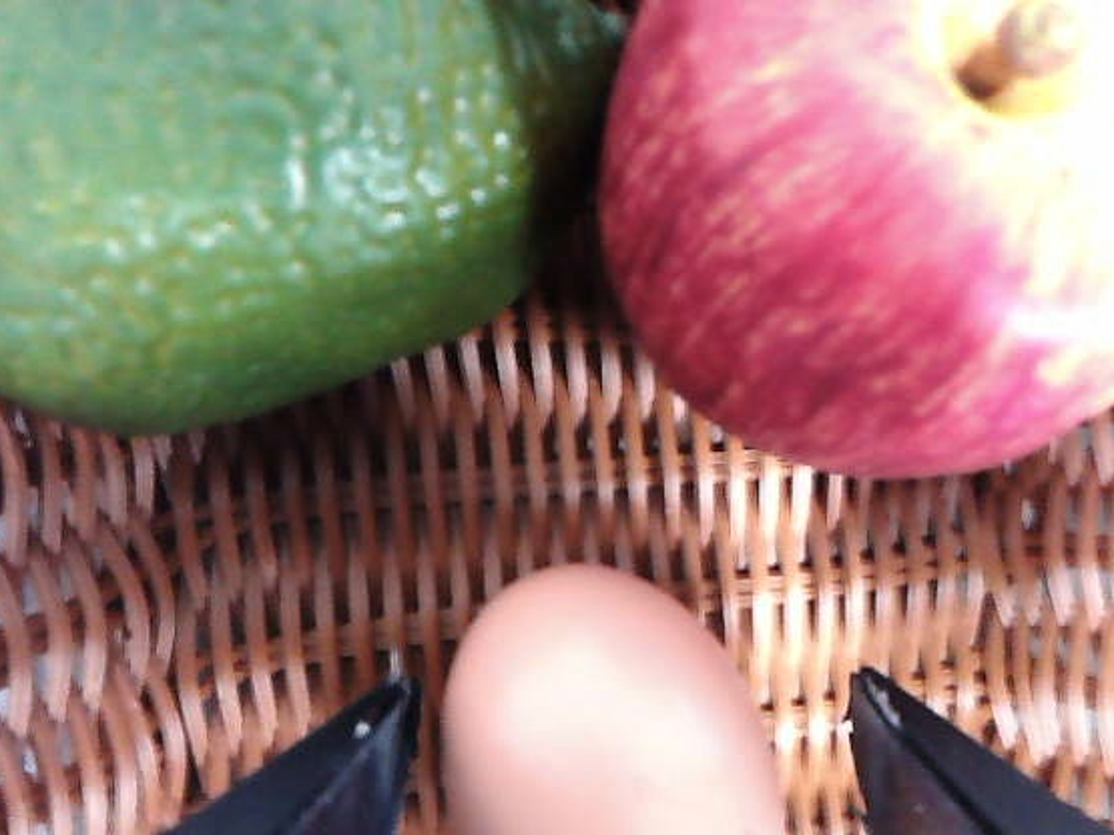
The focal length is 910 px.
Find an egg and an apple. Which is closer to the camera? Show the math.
Egg: pixel (609, 767), depth ≈ 10.9 cm
Apple: pixel (912, 231), depth ≈ 7.5 cm
Compare the depths: 7.5 < 10.9
Closer to the camera: apple
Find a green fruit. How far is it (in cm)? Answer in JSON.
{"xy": [247, 201], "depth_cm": 8.6}
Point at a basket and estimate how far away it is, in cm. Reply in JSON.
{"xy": [195, 593], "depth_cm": 13.8}
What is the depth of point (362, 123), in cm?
8.7
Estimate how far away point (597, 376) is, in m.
0.144
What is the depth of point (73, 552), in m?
0.125
